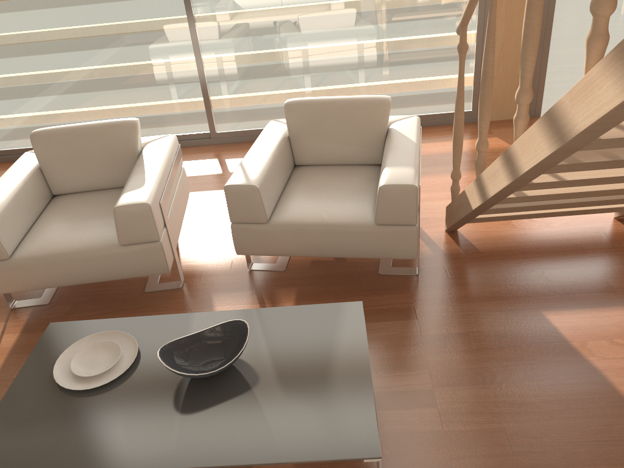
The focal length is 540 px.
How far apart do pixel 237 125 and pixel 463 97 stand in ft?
7.54

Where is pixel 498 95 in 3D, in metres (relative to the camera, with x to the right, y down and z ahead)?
(1.49, -1.10, 4.30)

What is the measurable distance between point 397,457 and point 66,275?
1708mm

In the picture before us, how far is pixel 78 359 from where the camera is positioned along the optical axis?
77.1 inches

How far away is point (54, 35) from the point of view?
4099 millimetres

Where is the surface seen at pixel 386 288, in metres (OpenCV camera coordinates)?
(0.36, 0.27, 2.65)

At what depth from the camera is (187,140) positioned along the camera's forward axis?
14.9 ft

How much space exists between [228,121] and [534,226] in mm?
2546

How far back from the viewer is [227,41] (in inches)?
161

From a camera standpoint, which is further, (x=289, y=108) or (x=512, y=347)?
(x=289, y=108)

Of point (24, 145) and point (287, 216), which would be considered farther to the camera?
point (24, 145)

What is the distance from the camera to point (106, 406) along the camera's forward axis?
1.77 metres

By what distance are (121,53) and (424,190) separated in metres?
2.55

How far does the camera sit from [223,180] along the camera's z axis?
12.8 feet

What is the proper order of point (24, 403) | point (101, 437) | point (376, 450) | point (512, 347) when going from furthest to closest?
1. point (512, 347)
2. point (24, 403)
3. point (101, 437)
4. point (376, 450)

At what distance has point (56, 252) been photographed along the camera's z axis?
98.3 inches

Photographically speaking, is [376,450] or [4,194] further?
[4,194]

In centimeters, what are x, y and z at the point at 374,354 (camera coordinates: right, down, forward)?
(26, 51, 227)

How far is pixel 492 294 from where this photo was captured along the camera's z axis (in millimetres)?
2539

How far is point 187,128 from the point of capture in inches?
177

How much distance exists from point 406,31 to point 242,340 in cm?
303

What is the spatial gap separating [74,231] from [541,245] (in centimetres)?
237

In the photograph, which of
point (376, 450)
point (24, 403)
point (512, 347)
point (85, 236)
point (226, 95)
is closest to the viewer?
point (376, 450)
